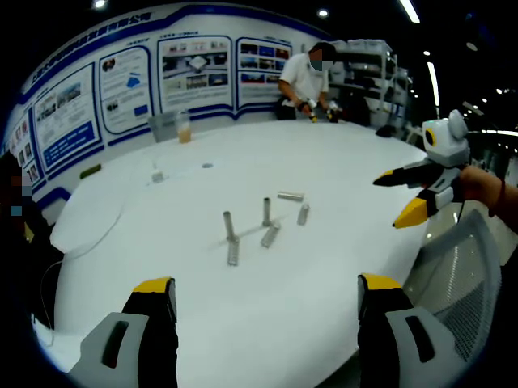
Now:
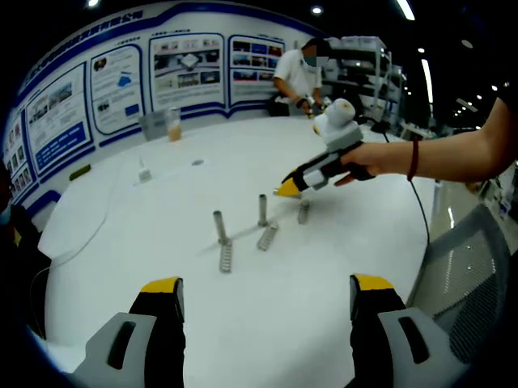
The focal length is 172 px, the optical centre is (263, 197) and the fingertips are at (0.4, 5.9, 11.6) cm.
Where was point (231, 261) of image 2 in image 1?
[238, 257]
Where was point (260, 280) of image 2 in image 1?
[263, 273]
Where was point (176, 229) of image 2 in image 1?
[188, 227]
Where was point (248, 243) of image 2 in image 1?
[253, 241]
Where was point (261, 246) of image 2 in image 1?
[264, 243]
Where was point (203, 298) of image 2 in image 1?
[211, 289]
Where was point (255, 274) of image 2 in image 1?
[259, 268]
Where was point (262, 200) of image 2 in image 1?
[266, 203]
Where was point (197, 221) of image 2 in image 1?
[208, 221]
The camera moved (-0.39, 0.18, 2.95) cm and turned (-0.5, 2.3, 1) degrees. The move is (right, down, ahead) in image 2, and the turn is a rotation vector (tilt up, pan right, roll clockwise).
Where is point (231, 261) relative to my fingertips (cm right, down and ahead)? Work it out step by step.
Same point in image 1: (238, 257)
Lens distortion: small
Without the rotation = (238, 257) rotated by (0.5, -2.3, -1) degrees = (232, 256)
Shift in y = 256 − 261 = -5 px, too small to triangulate
Depth ≈ 22.8 cm
Right of the camera ≈ -4.5 cm
Down from the camera ≈ 8.9 cm
Offset = (right, down, depth) − fingertips = (-4.5, 8.9, 22.8) − (0.4, 5.9, 11.6) = (-4.9, 3.0, 11.2) cm
If I closed now, would that point be between the fingertips? no
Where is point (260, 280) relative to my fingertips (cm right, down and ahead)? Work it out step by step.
Same point in image 1: (263, 273)
Lens distortion: small
Without the rotation = (263, 273) rotated by (0.5, -2.3, -1) degrees = (257, 271)
Shift in y = 271 − 280 = -9 px, too small to triangulate
Depth ≈ 20.4 cm
Right of the camera ≈ -0.4 cm
Down from the camera ≈ 10.6 cm
Offset = (right, down, depth) − fingertips = (-0.4, 10.6, 20.4) − (0.4, 5.9, 11.6) = (-0.8, 4.7, 8.8) cm
If I closed now, would that point be between the fingertips? no
